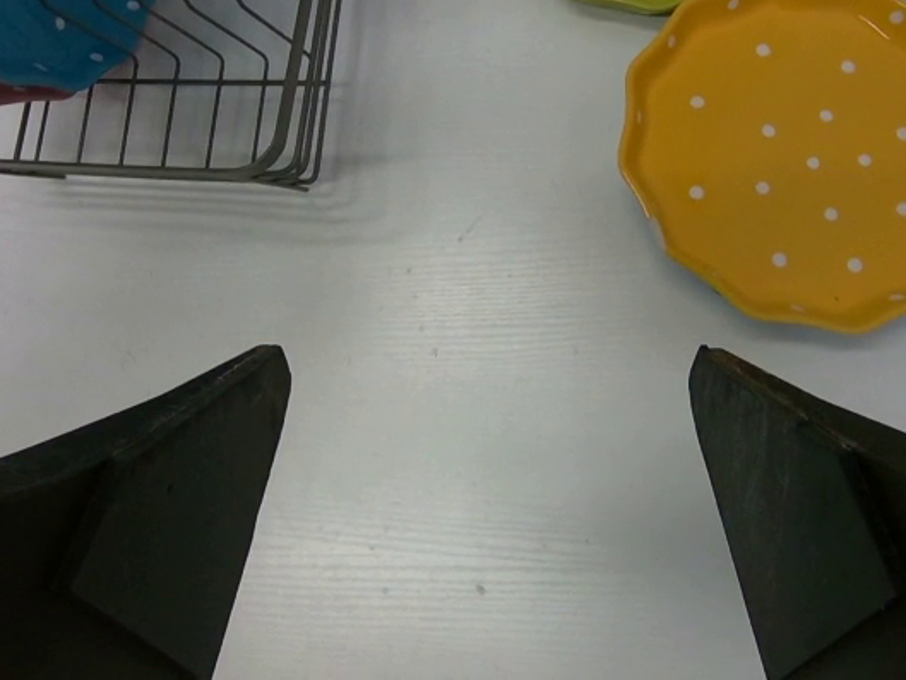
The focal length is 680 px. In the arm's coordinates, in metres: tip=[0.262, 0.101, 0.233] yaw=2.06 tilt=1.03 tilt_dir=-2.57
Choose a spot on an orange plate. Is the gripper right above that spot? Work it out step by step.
Orange plate: pixel (816, 149)
Going straight down, the gripper lands at: (551, 372)
Gap right in the picture ≈ 0.140 m
Gap up in the picture ≈ 0.112 m
Picture right, in the arm's axes = (cos(yaw), sin(yaw)) = (cos(2.06), sin(2.06)) = (-0.470, 0.883)
Picture up, in the arm's axes = (-sin(yaw), cos(yaw)) = (-0.883, -0.470)
Move = gap right × picture right + gap up × picture up = 0.140 × (-0.470, 0.883) + 0.112 × (-0.883, -0.470) = (-0.165, 0.071) m
New position = tip + move = (0.262, 0.101) + (-0.165, 0.071) = (0.097, 0.172) m
Length of the move = √((-0.165)² + 0.071²) = 0.180 m
Lined up (within 0.02 m)? 0.180 ≥ 0.02, so no
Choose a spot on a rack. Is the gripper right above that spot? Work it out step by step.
Rack: pixel (221, 96)
Going straight down, the gripper lands at: (551, 372)
Gap right in the picture ≈ -0.208 m
Gap up in the picture ≈ 0.178 m
Picture right, in the arm's axes = (cos(yaw), sin(yaw)) = (cos(2.06), sin(2.06)) = (-0.470, 0.883)
Picture up, in the arm's axes = (-sin(yaw), cos(yaw)) = (-0.883, -0.470)
Move = gap right × picture right + gap up × picture up = -0.208 × (-0.470, 0.883) + 0.178 × (-0.883, -0.470) = (-0.059, -0.267) m
New position = tip + move = (0.262, 0.101) + (-0.059, -0.267) = (0.203, -0.166) m
Length of the move = √((-0.059)² + (-0.267)²) = 0.273 m
Lined up (within 0.02 m)? 0.273 ≥ 0.02, so no
